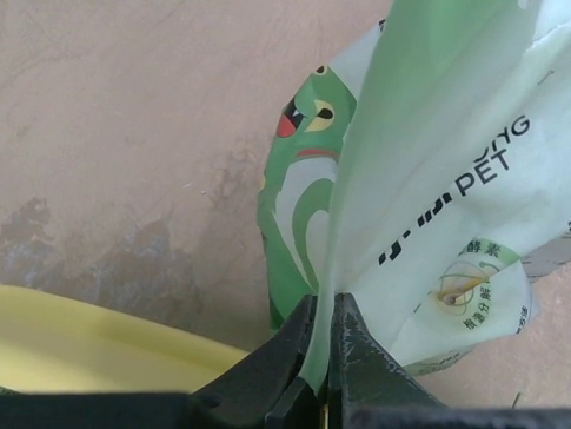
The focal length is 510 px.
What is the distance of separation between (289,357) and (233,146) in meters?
0.30

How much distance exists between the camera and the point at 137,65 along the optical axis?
0.41 meters

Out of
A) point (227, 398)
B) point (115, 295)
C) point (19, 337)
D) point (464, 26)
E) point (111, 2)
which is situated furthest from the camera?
point (111, 2)

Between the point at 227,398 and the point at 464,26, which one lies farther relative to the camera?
the point at 464,26

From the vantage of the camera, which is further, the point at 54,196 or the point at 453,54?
the point at 54,196

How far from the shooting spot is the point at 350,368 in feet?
0.28

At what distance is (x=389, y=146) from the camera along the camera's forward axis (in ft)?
0.40

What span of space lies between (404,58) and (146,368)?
156mm

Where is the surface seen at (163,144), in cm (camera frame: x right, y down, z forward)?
(-8.6, -5.0, 38.1)

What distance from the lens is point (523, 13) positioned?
0.13m

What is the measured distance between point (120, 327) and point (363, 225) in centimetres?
15.2

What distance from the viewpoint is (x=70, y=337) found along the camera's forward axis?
21.2cm

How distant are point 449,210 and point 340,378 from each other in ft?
0.27

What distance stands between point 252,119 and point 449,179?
259mm

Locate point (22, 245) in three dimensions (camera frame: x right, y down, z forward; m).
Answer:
(-0.171, 0.021, 0.359)

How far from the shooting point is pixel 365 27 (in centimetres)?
41.1

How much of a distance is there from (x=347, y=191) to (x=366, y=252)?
2.5 centimetres

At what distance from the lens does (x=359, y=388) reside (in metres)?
0.08

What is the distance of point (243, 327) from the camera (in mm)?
332

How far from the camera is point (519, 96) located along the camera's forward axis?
0.463 feet

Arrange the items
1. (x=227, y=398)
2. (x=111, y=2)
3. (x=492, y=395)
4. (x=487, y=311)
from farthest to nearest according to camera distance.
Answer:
(x=111, y=2), (x=492, y=395), (x=487, y=311), (x=227, y=398)

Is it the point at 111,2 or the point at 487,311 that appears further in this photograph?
the point at 111,2

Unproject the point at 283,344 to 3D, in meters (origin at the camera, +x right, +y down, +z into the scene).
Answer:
(0.000, 0.026, 0.101)
